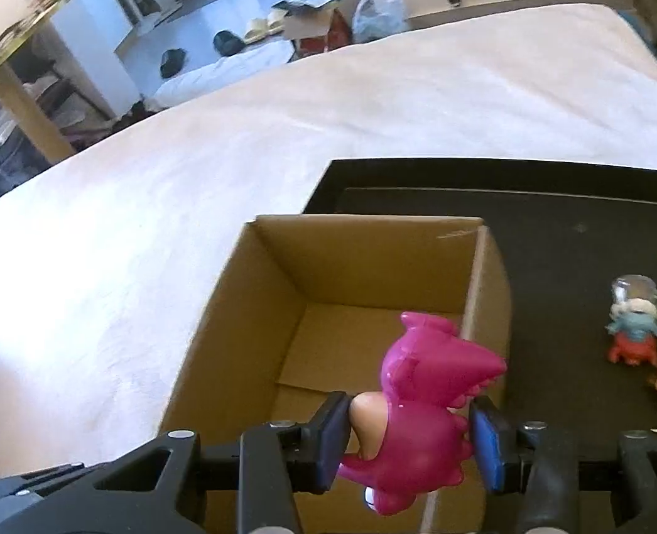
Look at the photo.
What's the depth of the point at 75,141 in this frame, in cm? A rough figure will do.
159 centimeters

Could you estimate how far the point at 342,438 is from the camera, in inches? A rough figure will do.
4 inches

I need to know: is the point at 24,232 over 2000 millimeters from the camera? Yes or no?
No

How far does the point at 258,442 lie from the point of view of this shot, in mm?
88 millimeters

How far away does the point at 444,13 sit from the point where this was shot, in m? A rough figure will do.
1.33 meters

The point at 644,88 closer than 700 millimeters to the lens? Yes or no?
Yes

